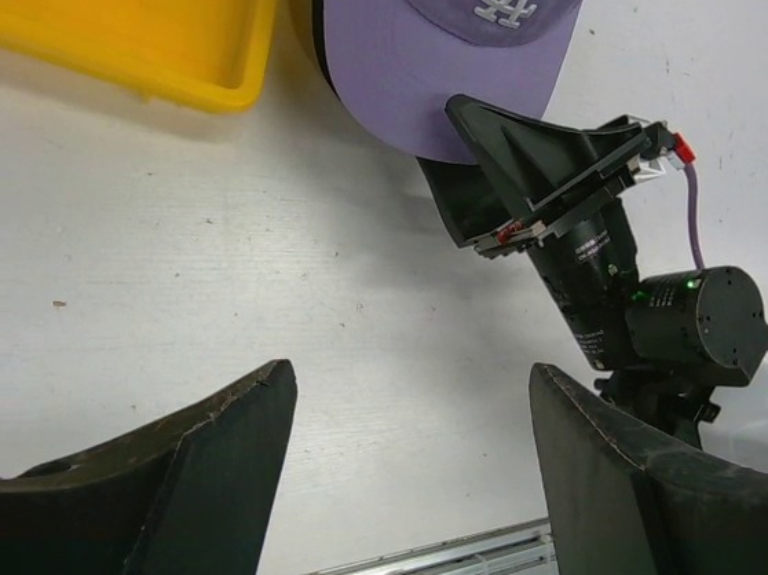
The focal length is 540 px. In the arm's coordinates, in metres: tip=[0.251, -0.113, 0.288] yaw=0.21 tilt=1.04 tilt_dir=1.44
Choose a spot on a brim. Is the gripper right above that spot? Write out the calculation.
Brim: at (395, 68)
Spot straight below the gripper: (237, 358)
Gap right in the image ≈ 0.065 m
Gap up in the image ≈ 0.175 m
Image right, in the arm's axes = (cos(yaw), sin(yaw)) = (cos(0.21), sin(0.21)) = (0.978, 0.208)
Image up, in the arm's axes = (-sin(yaw), cos(yaw)) = (-0.208, 0.978)
Move = gap right × image right + gap up × image up = 0.065 × (0.978, 0.208) + 0.175 × (-0.208, 0.978) = (0.027, 0.185) m
Target = tip + move = (0.251, -0.113) + (0.027, 0.185) = (0.278, 0.072) m
Distance to move = √(0.027² + 0.185²) = 0.187 m
Lined up (within 0.02 m)? 0.187 ≥ 0.02, so no
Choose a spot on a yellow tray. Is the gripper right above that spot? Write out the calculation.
Yellow tray: at (179, 40)
Spot straight below the gripper: (237, 358)
Gap right in the image ≈ -0.047 m
Gap up in the image ≈ 0.220 m
Image right, in the arm's axes = (cos(yaw), sin(yaw)) = (cos(0.21), sin(0.21)) = (0.978, 0.208)
Image up, in the arm's axes = (-sin(yaw), cos(yaw)) = (-0.208, 0.978)
Move = gap right × image right + gap up × image up = -0.047 × (0.978, 0.208) + 0.220 × (-0.208, 0.978) = (-0.092, 0.205) m
Target = tip + move = (0.251, -0.113) + (-0.092, 0.205) = (0.159, 0.092) m
Distance to move = √((-0.092)² + 0.205²) = 0.225 m
Lined up (within 0.02 m)? 0.225 ≥ 0.02, so no
